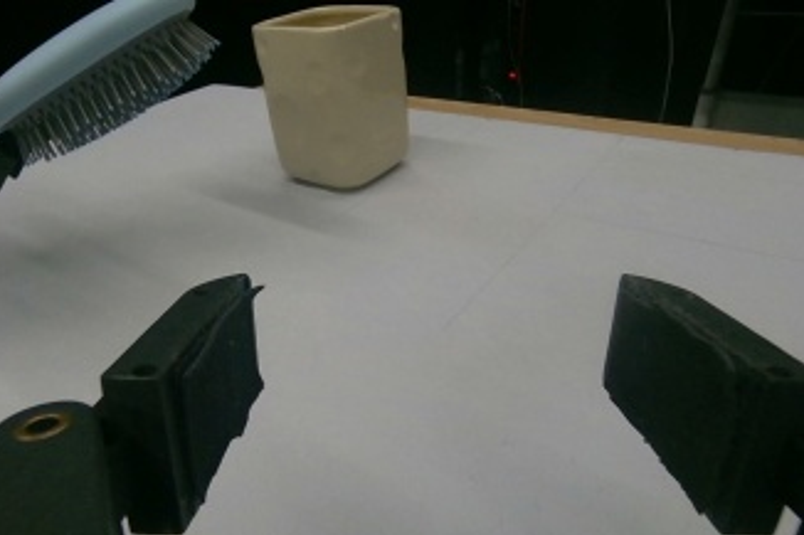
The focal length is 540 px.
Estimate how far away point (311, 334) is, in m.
0.25
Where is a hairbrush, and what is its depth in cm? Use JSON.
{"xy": [94, 67], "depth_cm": 23.9}
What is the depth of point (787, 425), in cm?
6.7
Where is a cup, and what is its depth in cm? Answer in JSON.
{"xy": [336, 92], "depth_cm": 33.5}
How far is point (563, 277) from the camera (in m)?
0.27
